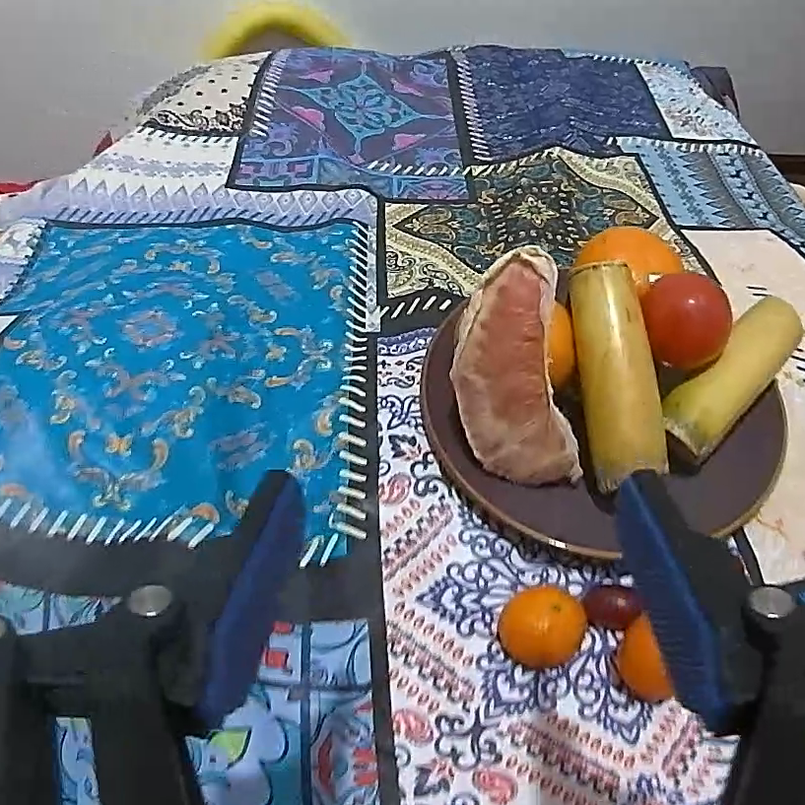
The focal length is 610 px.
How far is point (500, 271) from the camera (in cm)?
25.2
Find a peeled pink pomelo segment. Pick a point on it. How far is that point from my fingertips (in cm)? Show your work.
Where the fingertips would meet: pixel (463, 483), depth ≈ 13.1 cm
Peeled pink pomelo segment: pixel (519, 436), depth ≈ 26.2 cm
Ahead = object depth − fingertip depth = 26.2 − 13.1 = 13.1 cm
Right of the fingertips ≈ 2.4 cm
Down from the fingertips ≈ 1.3 cm
Total distance = √(ahead² + right² + down²) = √(13.1² + 2.4² + 1.3²) = 13.4 cm
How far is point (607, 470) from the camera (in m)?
0.252
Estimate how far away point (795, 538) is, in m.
0.254
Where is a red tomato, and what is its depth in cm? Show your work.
Pixel: (689, 315)
Edge pixels: (679, 273), (698, 368)
Size in the image = √((698 − 679)² + (368 − 273)²) = 97 px
Real size ≈ 4.7 cm
Distance from the camera = focal length × real size ÷ size in the image = 610 × 4.7 ÷ 97 = 29.6 cm
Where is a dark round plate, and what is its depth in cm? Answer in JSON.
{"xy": [563, 515], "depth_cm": 25.7}
